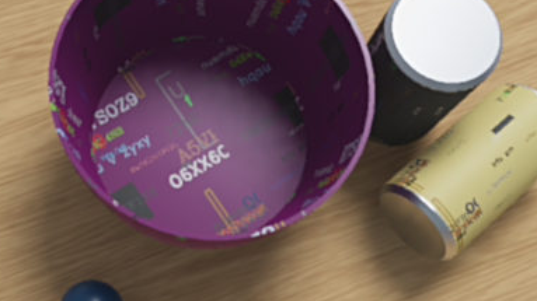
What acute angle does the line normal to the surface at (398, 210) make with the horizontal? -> Roughly 0 degrees.
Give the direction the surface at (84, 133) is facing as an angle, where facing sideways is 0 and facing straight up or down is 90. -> Roughly 13 degrees.
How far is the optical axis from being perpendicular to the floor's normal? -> Roughly 69 degrees.
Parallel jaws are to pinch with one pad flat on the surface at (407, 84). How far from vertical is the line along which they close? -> Roughly 89 degrees.
